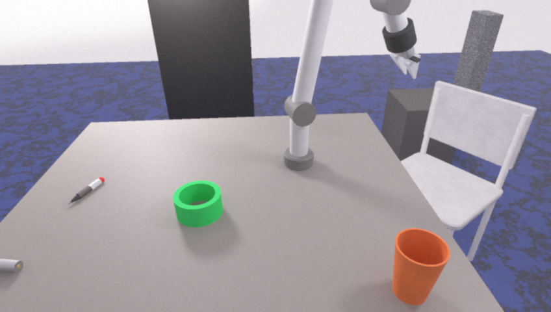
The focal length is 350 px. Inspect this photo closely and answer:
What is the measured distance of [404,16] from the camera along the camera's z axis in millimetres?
751

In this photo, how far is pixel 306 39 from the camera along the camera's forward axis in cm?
75.2

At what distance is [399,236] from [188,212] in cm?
40.0

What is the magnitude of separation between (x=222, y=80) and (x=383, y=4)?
130.4cm

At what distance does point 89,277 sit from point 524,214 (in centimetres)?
236.2

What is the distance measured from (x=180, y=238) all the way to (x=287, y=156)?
33.6 centimetres

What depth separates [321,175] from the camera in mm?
873

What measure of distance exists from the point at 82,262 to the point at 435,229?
2.241ft

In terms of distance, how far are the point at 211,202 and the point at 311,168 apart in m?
0.302

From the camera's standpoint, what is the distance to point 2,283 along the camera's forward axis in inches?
23.68

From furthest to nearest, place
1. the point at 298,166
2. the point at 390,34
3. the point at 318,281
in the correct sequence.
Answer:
the point at 298,166
the point at 390,34
the point at 318,281

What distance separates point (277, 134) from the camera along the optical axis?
1.061 meters

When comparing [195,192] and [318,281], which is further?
[195,192]

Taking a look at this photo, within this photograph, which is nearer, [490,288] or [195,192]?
[195,192]

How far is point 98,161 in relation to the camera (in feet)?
3.088

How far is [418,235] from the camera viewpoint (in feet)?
1.840

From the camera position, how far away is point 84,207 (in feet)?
2.542

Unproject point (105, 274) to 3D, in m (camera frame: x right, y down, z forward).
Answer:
(-0.300, 0.210, 0.616)

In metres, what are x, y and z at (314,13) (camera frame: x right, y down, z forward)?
(0.081, -0.294, 0.721)

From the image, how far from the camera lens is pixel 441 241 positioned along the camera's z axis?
53.7cm

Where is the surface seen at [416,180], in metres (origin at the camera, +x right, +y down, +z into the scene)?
(0.662, 0.114, 1.630)

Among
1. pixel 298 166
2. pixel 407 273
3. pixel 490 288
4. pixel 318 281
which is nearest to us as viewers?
pixel 407 273

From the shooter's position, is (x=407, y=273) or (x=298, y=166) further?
(x=298, y=166)
